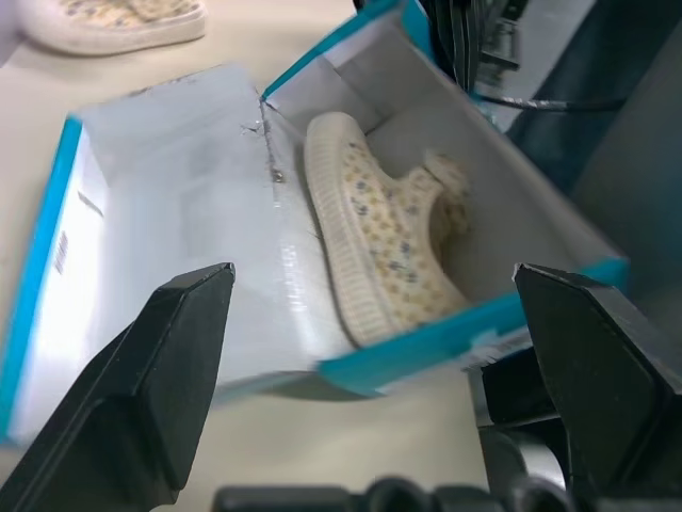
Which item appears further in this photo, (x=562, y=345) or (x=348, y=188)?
(x=348, y=188)

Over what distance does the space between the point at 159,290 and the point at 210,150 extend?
0.170 metres

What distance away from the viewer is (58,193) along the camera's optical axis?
7.88 inches

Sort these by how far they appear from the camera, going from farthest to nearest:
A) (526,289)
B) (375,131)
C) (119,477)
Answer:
(375,131)
(526,289)
(119,477)

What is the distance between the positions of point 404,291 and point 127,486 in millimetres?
145

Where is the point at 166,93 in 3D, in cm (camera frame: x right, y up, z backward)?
(-10.3, 9.8, -24.7)

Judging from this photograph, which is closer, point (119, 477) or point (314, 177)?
point (119, 477)

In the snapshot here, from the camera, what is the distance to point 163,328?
2.67 inches

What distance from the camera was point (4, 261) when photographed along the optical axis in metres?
0.202

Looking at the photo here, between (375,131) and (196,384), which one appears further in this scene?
(375,131)

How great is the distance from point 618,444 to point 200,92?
257mm

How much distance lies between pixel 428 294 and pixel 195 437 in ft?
0.441

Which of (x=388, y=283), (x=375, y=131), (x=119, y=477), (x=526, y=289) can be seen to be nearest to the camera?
(x=119, y=477)

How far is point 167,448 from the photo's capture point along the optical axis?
0.065 metres

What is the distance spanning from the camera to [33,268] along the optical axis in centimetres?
17.5

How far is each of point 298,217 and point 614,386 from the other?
15.9 cm

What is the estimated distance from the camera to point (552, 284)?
8.6cm

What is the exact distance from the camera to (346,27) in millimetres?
253

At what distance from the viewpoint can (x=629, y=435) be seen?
6.4 cm

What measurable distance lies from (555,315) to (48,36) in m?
0.437

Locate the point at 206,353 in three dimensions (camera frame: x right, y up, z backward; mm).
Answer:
(-26, -19, -82)

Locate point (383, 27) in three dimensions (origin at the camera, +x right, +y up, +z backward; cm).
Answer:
(2.6, 13.8, -24.8)

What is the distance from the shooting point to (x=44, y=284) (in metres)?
0.173
